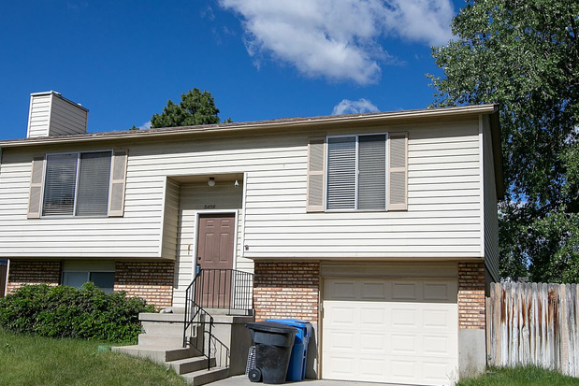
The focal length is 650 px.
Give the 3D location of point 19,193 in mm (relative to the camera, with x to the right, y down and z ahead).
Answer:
(-6424, 27, 15232)

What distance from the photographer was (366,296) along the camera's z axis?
42.1 ft

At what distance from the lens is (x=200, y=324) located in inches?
481

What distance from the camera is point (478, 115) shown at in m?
12.1

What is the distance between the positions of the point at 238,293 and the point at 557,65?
1246cm

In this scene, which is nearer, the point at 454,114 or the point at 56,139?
the point at 454,114

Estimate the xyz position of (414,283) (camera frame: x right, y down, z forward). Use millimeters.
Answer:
(2430, 1767, 12536)

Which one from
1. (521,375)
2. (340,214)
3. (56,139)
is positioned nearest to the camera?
(521,375)

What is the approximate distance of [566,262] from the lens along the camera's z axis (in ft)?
57.6

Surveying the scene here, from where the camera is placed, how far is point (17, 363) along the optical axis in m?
9.75

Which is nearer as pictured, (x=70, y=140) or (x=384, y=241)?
(x=384, y=241)

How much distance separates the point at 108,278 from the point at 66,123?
4253 millimetres

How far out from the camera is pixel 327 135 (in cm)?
1307

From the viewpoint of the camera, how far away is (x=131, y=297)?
46.9 ft

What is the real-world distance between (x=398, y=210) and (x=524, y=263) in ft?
33.5

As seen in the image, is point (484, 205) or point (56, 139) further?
point (56, 139)

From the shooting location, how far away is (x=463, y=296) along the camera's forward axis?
1192 centimetres

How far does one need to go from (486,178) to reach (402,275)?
2760 mm

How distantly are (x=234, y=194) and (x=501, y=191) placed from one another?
8.93 meters

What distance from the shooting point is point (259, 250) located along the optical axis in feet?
42.6

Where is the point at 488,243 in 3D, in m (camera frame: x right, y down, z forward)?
(4.08, 1.04, 13.30)

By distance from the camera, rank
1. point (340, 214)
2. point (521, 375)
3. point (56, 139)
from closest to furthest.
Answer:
point (521, 375)
point (340, 214)
point (56, 139)

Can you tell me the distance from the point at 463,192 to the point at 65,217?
8.75 meters
